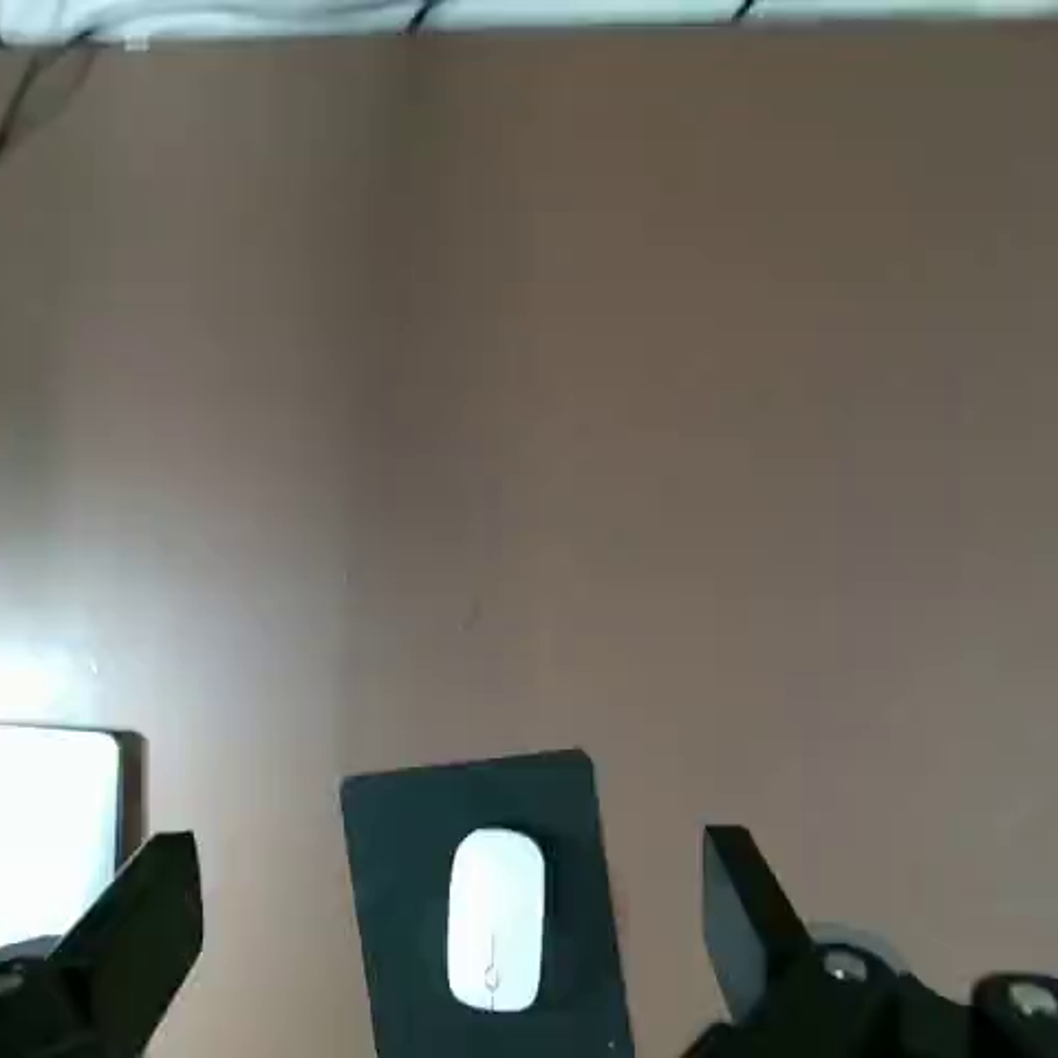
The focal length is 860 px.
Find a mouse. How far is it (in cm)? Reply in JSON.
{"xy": [497, 915], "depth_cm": 51.6}
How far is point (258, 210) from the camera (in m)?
0.57
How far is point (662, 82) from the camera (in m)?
0.54
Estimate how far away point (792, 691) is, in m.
0.52
